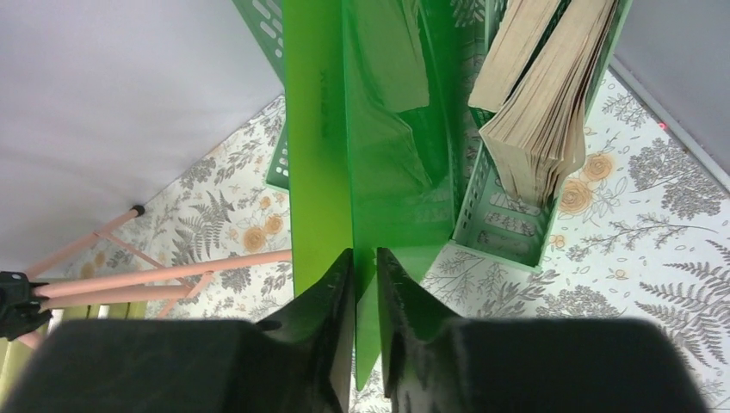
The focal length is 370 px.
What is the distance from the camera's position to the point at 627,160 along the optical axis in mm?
394

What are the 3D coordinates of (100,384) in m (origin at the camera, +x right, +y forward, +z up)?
(-0.023, 0.031, -0.015)

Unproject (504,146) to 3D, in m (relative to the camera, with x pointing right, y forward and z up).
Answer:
(0.093, 0.254, 0.044)

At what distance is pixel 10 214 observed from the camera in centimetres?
53.4

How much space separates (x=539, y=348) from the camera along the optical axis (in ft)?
0.107

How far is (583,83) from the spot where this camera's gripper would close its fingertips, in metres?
0.191

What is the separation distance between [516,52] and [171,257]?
1.956 feet

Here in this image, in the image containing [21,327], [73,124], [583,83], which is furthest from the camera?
[73,124]

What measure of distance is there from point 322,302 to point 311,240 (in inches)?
2.24

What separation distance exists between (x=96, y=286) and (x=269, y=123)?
32.5 cm

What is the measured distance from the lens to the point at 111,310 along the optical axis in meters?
0.571

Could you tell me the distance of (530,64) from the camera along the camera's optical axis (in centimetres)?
25.1

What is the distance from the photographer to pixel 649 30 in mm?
377

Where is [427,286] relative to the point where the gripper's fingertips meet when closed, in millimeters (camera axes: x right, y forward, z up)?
(72, 304, -74)

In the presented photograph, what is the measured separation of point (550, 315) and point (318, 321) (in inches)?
15.49

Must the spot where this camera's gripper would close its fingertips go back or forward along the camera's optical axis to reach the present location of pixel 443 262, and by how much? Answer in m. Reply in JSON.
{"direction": "forward", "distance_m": 0.301}

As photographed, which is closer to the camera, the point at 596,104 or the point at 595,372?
the point at 595,372

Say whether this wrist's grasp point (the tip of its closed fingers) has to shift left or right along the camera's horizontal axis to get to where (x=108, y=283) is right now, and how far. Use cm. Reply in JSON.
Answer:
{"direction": "left", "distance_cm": 26.4}

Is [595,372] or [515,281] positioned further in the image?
[515,281]

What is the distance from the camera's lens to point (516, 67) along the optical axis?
24.8cm

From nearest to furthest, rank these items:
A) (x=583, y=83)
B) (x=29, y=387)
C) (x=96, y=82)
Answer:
(x=29, y=387) < (x=583, y=83) < (x=96, y=82)

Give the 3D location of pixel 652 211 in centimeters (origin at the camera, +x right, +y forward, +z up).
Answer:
(29.2, 37.8, -0.1)

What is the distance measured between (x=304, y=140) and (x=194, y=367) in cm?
11.3

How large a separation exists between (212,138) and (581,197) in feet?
1.753

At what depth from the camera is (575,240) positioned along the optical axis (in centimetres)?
40.1

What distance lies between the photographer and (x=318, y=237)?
0.144 metres

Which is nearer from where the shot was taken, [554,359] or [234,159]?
[554,359]
